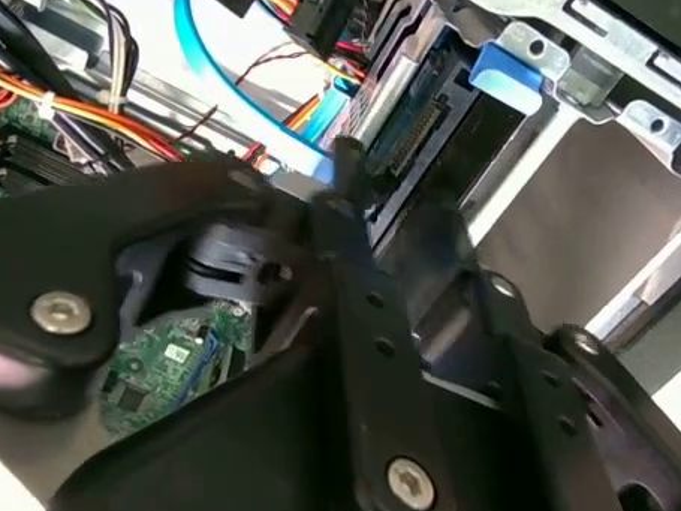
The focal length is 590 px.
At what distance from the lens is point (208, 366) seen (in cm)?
34.9

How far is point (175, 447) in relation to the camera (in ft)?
0.212

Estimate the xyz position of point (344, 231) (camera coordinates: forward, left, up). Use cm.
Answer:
(10.9, -0.1, 0.4)

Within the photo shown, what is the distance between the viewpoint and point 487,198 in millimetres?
155

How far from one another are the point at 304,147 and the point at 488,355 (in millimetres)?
72

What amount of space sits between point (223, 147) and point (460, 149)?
0.187m

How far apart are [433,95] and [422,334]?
2.31 inches

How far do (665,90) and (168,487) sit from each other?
0.122 metres

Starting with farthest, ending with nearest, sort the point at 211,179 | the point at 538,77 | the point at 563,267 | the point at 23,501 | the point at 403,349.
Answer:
the point at 563,267 > the point at 538,77 > the point at 211,179 > the point at 403,349 > the point at 23,501

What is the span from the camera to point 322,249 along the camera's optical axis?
3.99 inches

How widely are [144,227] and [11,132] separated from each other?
0.250 m

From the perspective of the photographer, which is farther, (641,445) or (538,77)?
(538,77)

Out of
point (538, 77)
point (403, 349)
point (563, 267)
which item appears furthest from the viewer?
point (563, 267)

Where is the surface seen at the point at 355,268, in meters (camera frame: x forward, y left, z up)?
(0.096, -0.002, -0.002)

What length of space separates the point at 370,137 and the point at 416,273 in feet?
0.127

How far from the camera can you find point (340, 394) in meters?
0.074

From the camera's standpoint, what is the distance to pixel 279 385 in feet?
0.257

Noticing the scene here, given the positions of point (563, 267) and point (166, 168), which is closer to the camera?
point (166, 168)

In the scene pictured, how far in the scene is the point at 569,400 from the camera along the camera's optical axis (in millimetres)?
91

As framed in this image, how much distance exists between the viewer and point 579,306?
0.194m

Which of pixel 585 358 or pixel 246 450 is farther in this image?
pixel 585 358

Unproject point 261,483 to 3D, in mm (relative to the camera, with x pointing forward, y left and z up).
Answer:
(65, 9, -25)

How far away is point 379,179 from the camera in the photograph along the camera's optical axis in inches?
6.13
